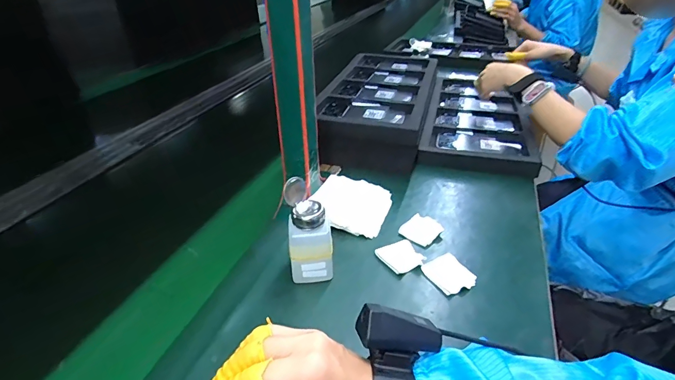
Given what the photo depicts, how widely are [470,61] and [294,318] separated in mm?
1081

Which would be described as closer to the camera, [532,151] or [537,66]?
[532,151]

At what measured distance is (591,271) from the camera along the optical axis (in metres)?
0.79

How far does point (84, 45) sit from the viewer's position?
3.472ft

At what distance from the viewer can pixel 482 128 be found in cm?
82.5

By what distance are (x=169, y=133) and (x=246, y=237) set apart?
0.46 m

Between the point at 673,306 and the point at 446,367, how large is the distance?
1463mm

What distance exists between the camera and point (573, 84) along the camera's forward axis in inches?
39.87

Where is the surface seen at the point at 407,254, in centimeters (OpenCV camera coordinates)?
(9.6, 8.8, 51.8)

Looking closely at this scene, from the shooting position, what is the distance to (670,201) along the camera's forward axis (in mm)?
728

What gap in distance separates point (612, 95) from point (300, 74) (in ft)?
3.06

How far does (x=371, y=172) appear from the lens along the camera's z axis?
74.1 centimetres

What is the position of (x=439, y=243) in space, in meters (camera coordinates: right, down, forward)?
(0.147, 0.078, 0.549)

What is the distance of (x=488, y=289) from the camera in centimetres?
47.4

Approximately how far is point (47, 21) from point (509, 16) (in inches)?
57.13

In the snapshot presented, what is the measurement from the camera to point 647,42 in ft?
2.52

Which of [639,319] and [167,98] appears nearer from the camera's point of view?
[639,319]

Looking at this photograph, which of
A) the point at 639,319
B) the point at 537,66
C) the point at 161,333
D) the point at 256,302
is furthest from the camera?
the point at 537,66

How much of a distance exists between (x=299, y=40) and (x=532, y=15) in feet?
4.97

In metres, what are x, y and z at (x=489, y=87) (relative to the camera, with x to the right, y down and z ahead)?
(0.324, -0.219, 0.812)

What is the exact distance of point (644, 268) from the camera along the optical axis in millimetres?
737

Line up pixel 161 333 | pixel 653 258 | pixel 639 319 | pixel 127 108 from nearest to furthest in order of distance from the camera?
1. pixel 161 333
2. pixel 639 319
3. pixel 653 258
4. pixel 127 108

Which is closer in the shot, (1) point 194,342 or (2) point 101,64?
(1) point 194,342
